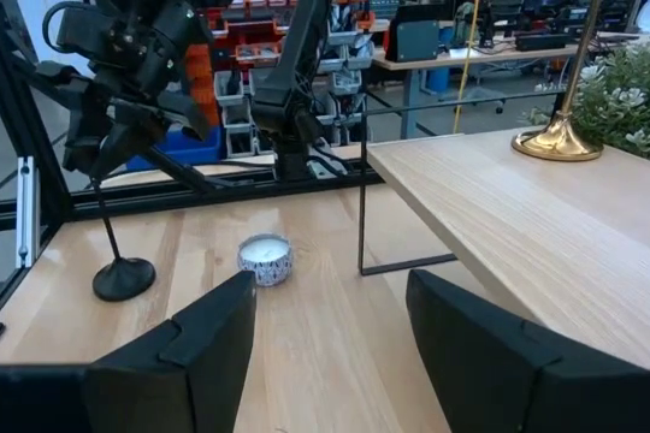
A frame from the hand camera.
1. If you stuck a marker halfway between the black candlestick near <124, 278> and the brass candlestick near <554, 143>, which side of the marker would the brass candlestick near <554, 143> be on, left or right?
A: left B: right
B
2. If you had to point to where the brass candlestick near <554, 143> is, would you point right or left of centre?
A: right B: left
A
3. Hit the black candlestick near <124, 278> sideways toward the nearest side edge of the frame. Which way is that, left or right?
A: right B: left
B
